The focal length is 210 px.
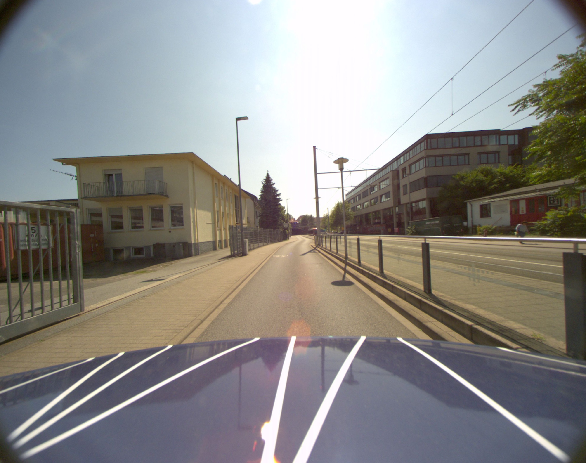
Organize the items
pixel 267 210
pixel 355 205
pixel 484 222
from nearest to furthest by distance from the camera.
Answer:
pixel 484 222, pixel 267 210, pixel 355 205

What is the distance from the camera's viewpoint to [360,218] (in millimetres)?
78295

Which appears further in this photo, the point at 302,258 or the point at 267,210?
the point at 267,210

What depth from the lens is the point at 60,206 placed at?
13687 millimetres

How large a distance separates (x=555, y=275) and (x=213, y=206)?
2026 centimetres

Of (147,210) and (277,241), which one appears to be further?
(277,241)

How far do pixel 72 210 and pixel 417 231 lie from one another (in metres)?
36.1

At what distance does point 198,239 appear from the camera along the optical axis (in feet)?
51.7

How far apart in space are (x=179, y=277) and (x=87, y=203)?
13019 millimetres

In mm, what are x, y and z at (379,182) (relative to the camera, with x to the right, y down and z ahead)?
(23049, -13909, 55489)

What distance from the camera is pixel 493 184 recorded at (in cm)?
2719

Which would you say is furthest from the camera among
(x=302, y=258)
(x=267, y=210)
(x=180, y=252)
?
(x=267, y=210)

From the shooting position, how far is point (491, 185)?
27.1 m

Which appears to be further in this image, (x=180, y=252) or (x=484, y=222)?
(x=484, y=222)

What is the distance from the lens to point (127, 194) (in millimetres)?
14801

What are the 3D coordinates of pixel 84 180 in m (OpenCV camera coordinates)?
(-15.06, -3.80, 14.78)

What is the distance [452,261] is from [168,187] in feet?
56.9

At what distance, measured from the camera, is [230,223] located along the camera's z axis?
78.9 ft

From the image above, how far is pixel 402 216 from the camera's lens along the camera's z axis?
153 ft

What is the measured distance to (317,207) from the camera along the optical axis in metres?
20.8

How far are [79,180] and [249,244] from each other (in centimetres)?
1275

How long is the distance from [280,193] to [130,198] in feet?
84.7

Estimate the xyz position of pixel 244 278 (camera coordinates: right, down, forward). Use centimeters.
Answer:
(-180, 161, 747)
